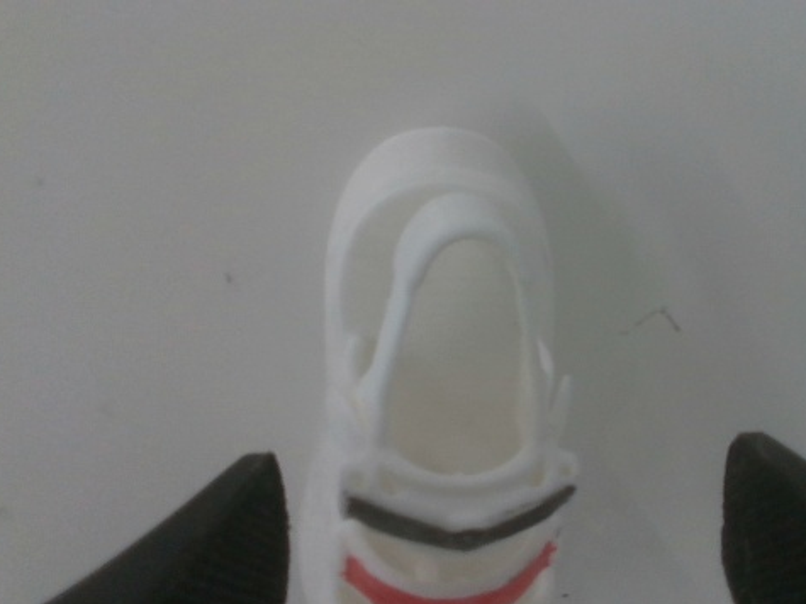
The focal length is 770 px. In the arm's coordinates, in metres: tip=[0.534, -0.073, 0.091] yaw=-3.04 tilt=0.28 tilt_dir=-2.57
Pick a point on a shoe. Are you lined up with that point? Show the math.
Shoe: at (450, 408)
Spot straight below the gripper: (463, 415)
Gap right in the picture ≈ -0.001 m
Gap up in the picture ≈ -0.001 m
Picture right, in the arm's axes = (cos(yaw), sin(yaw)) = (cos(-3.04), sin(-3.04)) = (-0.995, -0.101)
Picture up, in the arm's axes = (-sin(yaw), cos(yaw)) = (0.101, -0.995)
Move = gap right * picture right + gap up * picture up = -0.001 * (-0.995, -0.101) + (-0.001) * (0.101, -0.995) = (0.001, 0.001) m
Target = tip + move = (0.534, -0.073) + (0.001, 0.001) = (0.535, -0.072) m
Distance to move = sqrt(0.001^2 + 0.001^2) = 0.001 m
Lined up (within 0.02 m)? 0.001 < 0.02, so yes
